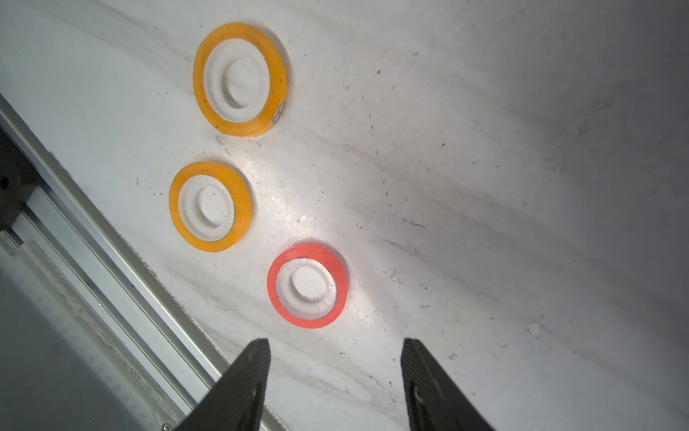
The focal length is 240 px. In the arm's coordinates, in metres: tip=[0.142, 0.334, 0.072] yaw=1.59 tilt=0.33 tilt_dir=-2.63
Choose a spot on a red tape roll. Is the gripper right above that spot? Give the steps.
Red tape roll: at (307, 286)
Going straight down, the gripper lands at: (353, 284)
Gap right in the picture: about -0.029 m
Gap up in the picture: about -0.003 m
Picture right, in the arm's axes = (cos(yaw), sin(yaw)) = (cos(1.59), sin(1.59)) = (-0.019, 1.000)
Picture up, in the arm's axes = (-sin(yaw), cos(yaw)) = (-1.000, -0.019)
Move = gap right * picture right + gap up * picture up = -0.029 * (-0.019, 1.000) + (-0.003) * (-1.000, -0.019) = (0.004, -0.029) m
Goal = tip + move = (0.142, 0.334) + (0.004, -0.029) = (0.146, 0.305) m
Distance to move = sqrt(0.004^2 + (-0.029)^2) = 0.029 m
Lined up (within 0.02 m)? 0.029 >= 0.02, so no
